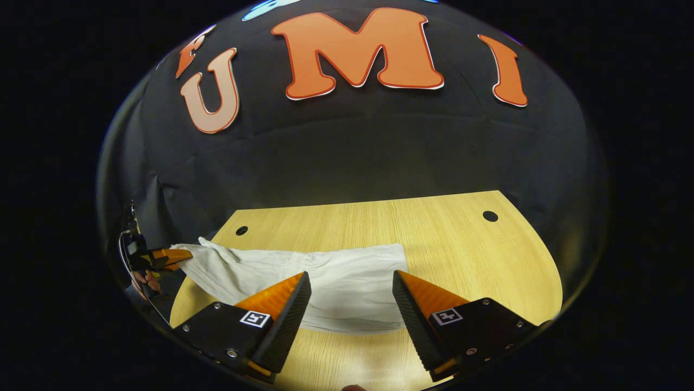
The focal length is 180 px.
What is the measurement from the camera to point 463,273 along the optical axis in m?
0.29

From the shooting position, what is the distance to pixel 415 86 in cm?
28.2

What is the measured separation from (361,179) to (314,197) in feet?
0.61

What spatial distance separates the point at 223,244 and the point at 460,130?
872mm

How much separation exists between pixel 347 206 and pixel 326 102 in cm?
37.3

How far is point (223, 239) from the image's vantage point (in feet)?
1.76

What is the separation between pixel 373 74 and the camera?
0.28 m

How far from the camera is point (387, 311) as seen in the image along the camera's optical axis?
0.24m

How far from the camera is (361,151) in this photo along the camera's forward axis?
0.44 metres

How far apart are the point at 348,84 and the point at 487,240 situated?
550mm

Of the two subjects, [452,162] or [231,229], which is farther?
[231,229]

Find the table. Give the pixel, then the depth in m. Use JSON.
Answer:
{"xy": [461, 244], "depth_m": 0.356}

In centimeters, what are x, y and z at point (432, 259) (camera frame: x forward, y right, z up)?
(34.8, 19.6, -15.7)

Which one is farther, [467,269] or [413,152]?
[413,152]

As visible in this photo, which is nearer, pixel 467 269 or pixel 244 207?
pixel 467 269

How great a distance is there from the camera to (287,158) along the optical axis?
0.48 meters

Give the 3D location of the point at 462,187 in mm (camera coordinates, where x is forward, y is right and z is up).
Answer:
(485, 380, 46)

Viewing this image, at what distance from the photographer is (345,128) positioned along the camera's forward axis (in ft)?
1.29
